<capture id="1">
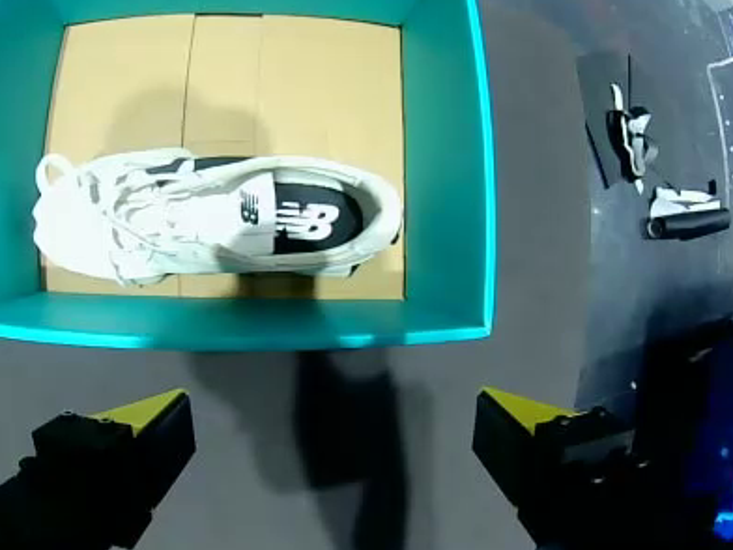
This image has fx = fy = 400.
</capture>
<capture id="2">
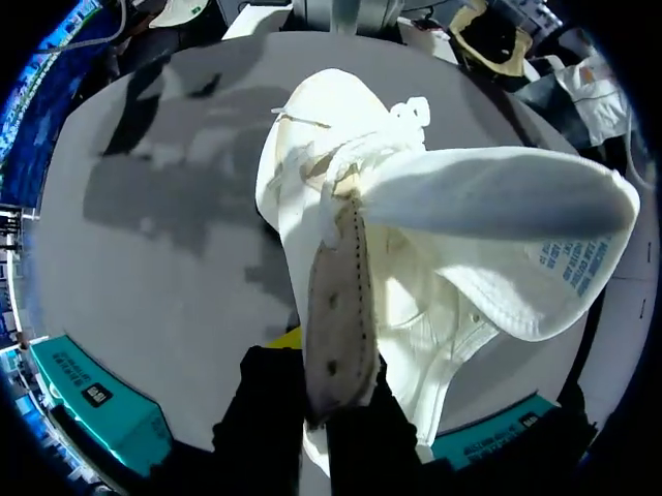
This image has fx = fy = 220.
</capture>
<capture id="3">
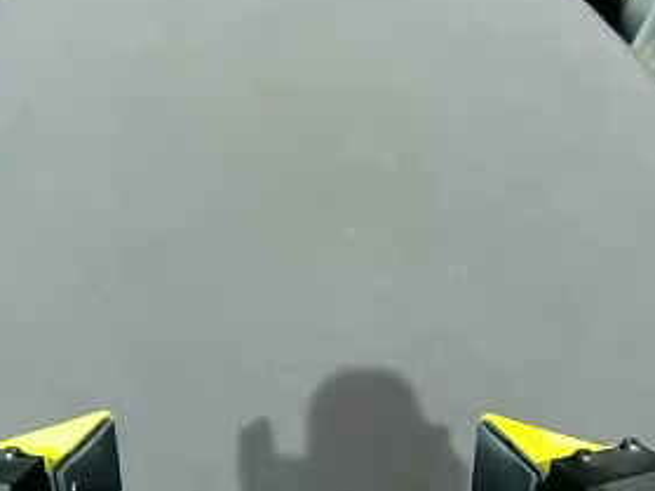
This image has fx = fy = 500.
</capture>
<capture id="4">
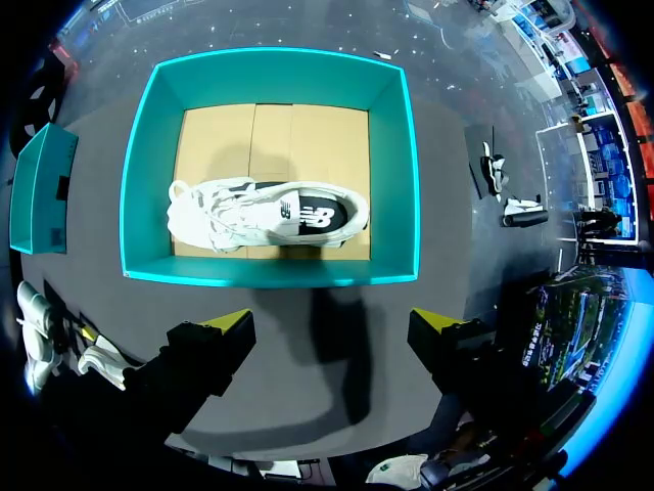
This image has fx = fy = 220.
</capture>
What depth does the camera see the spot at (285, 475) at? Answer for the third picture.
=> From where the picture was taken, the spot at (285, 475) is about 28.4 centimetres away.
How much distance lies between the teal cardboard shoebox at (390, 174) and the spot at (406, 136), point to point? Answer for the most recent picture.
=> The teal cardboard shoebox at (390, 174) and the spot at (406, 136) are 6.4 centimetres apart.
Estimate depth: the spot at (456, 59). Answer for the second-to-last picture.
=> The distance from the camera to the spot at (456, 59) is 40.7 centimetres.
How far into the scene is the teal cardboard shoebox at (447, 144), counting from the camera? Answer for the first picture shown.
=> Seen from the camera, the teal cardboard shoebox at (447, 144) lies at a depth of 29.3 centimetres.
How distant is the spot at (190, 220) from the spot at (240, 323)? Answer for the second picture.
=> distance from the spot at (240, 323) to the spot at (190, 220) is roughly 12.6 centimetres
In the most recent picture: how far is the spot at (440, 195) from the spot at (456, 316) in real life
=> The vector from the spot at (456, 316) to the spot at (440, 195) has a length of 29.4 centimetres.
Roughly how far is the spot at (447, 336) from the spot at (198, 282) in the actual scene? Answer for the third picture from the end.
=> Between the spot at (447, 336) and the spot at (198, 282), the distance is 28.7 centimetres.
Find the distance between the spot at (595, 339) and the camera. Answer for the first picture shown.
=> The spot at (595, 339) appears at a camera distance of 152.6 centimetres.
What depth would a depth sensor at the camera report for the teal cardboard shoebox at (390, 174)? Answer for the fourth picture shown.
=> The range from the camera to the teal cardboard shoebox at (390, 174) is 29.7 centimetres.
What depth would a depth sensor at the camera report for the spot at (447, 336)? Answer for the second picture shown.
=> The spot at (447, 336) lies at roughly 20.7 centimetres from the camera.
